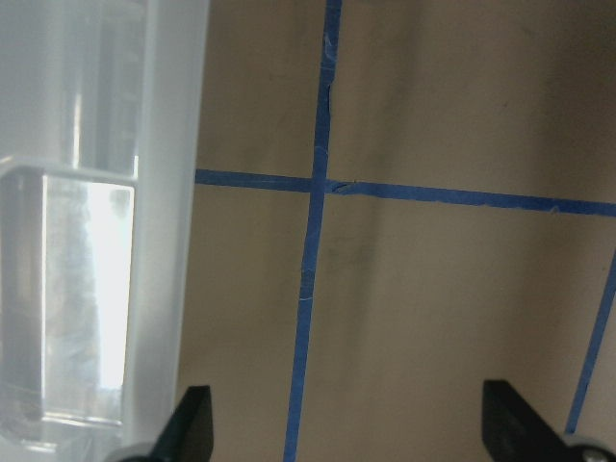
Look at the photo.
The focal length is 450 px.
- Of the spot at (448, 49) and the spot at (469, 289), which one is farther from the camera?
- The spot at (469, 289).
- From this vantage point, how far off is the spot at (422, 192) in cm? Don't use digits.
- Thirty-two centimetres.
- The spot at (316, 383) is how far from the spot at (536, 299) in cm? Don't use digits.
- Eighteen centimetres.
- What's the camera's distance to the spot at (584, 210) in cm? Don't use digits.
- Thirty-three centimetres.
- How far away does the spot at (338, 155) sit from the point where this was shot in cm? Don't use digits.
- Thirty centimetres.
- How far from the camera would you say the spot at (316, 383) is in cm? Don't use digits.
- Thirty-five centimetres.
